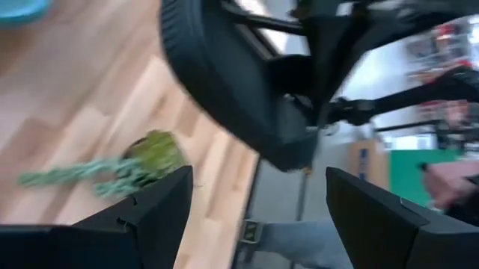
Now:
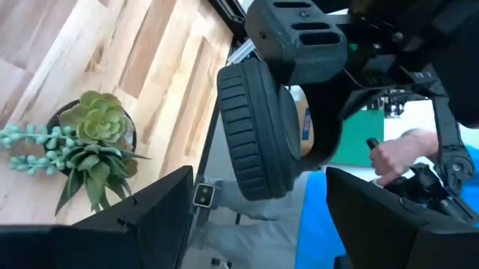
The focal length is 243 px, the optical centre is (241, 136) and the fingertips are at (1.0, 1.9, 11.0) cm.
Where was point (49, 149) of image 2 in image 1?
[120, 176]
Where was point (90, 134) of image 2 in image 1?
[152, 165]
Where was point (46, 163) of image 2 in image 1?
[117, 187]
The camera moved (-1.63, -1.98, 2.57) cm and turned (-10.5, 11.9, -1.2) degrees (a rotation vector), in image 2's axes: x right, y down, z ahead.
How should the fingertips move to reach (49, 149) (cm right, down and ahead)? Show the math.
In image 1: (120, 176)
Lens distortion: small
With the camera's turn undone = (120, 176) rotated by (10.5, -11.9, 1.2) degrees = (50, 130)
Parallax in y = 130 - 149 = -19 px
Pixels from centre = 130 - 136 = -6 px
Depth = (focal length * move down - pixels from centre * move ahead) / parallax = (243 * (-1.98) - (-6) * 2.57) / (-19) = (-481.14 - (-15.42)) / (-19) = -465.72 / (-19) = 24.5 cm
Right of the camera ~ -19.6 cm
Down from the camera ~ 1.3 cm
From the fingertips = (right, down, depth) - fingertips = (-19.6, 1.3, 24.5) - (1.0, 1.9, 11.0) = (-20.6, -0.6, 13.5) cm
Is that point where the fingertips would close? no
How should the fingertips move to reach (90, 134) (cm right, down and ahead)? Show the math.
In image 1: (152, 165)
Lens distortion: small
With the camera's turn undone = (152, 165) rotated by (10.5, -11.9, 1.2) degrees = (89, 118)
Parallax in y = 118 - 134 = -16 px
Pixels from centre = 118 - 136 = -18 px
Depth = (focal length * move down - pixels from centre * move ahead) / parallax = (243 * (-1.98) - (-18) * 2.57) / (-16) = (-481.14 - (-46.26)) / (-16) = -434.88 / (-16) = 27.2 cm
Right of the camera = (x - centre x) * depth / focal length = (90 - 241) * 27.2 / 243 = -16.9 cm
Down from the camera = (y - centre y) * depth / focal length = (134 - 136) * 27.2 / 243 = -0.2 cm
From the fingertips = (right, down, depth) - fingertips = (-16.9, -0.2, 27.2) - (1.0, 1.9, 11.0) = (-17.9, -2.1, 16.2) cm
Is that point where the fingertips would close? no
